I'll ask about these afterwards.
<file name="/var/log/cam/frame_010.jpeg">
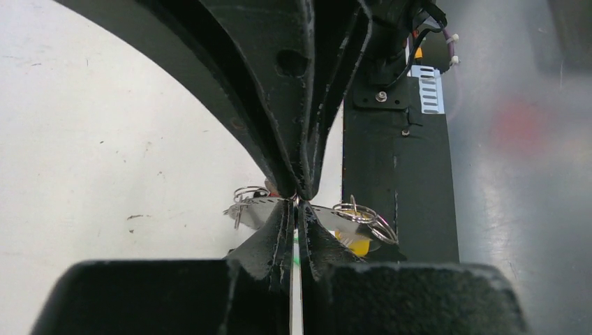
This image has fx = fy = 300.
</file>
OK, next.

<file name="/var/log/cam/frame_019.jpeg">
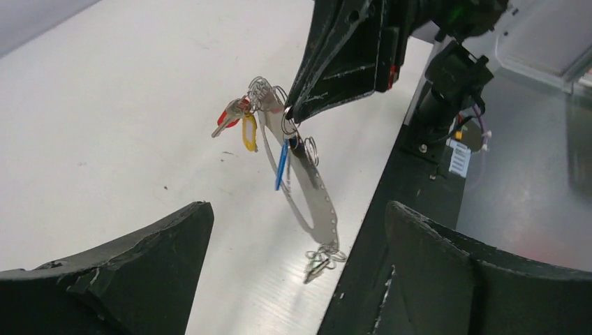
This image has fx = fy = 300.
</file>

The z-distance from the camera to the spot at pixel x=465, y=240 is 4 inches.
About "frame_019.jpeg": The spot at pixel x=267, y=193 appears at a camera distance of 18 inches.
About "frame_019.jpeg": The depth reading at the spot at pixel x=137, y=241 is 4 inches.
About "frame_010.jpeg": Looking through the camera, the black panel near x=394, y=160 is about 14 inches away.
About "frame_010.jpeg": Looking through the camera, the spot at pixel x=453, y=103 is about 15 inches away.
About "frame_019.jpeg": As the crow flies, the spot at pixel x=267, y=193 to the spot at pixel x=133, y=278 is 15 inches.
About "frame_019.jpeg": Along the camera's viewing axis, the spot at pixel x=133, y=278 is 3 inches out.
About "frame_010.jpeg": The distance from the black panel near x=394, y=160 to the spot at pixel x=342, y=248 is 12 inches.
